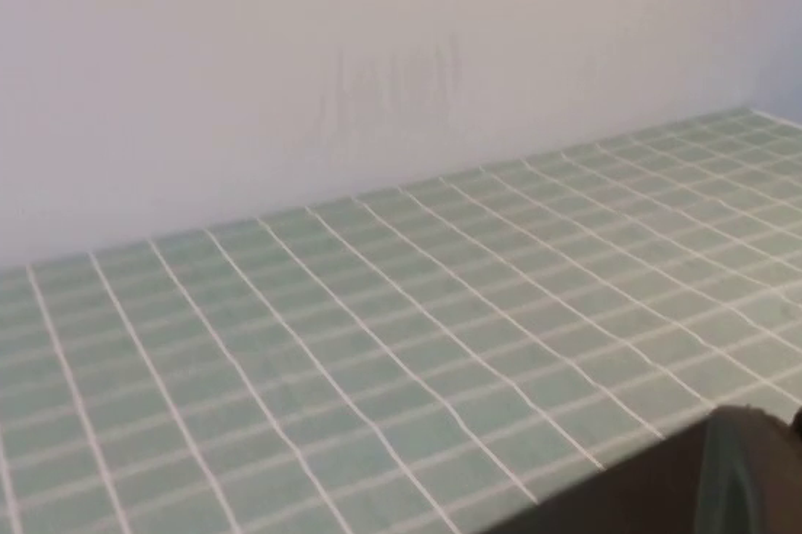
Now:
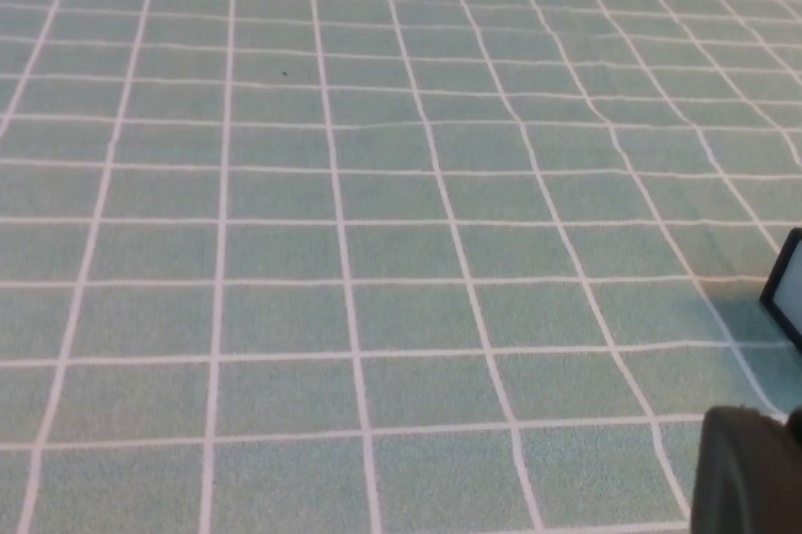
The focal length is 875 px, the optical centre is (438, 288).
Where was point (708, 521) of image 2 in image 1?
on the gripper
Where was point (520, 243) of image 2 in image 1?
out of view
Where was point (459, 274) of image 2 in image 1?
out of view
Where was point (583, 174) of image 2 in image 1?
[281, 516]
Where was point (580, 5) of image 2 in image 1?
[253, 317]
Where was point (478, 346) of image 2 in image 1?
out of view
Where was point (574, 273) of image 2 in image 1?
out of view
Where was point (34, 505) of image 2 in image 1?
out of view
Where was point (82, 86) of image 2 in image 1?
out of view
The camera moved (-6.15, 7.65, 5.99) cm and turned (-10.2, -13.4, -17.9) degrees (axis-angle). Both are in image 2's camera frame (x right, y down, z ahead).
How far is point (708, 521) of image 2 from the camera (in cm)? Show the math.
Match in image 1: it moves with the camera, so can't triangulate
Estimated depth ~ 10.9 cm
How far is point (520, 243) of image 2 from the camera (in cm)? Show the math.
Match in image 1: out of view, so can't triangulate
Estimated depth ~ 37.1 cm
